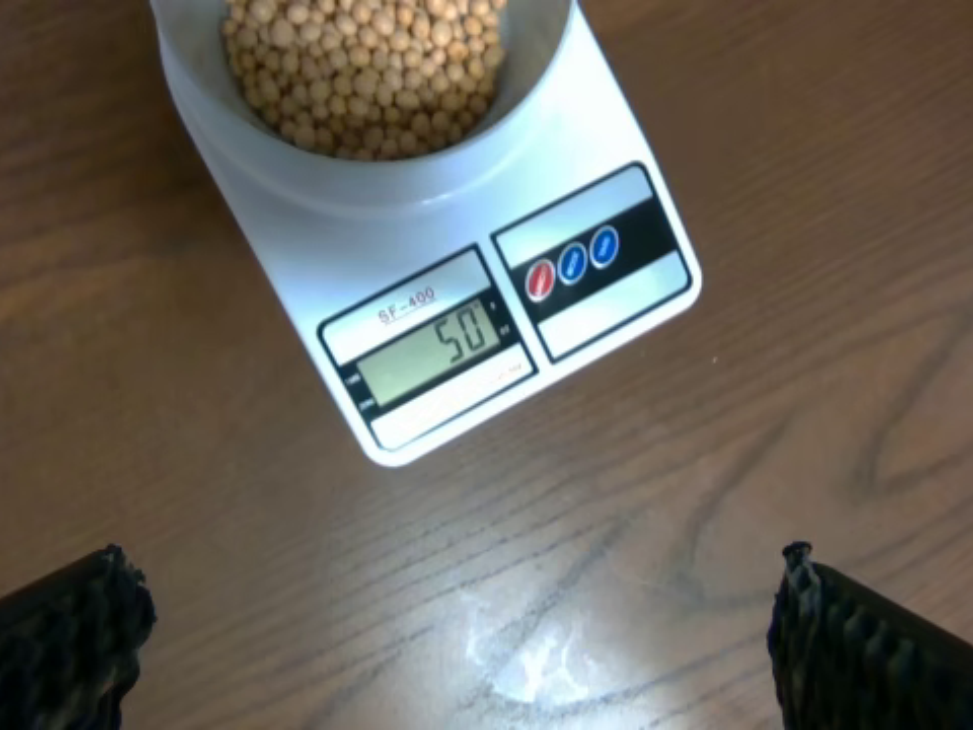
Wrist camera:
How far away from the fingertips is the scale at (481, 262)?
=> Approx. 6.6 inches
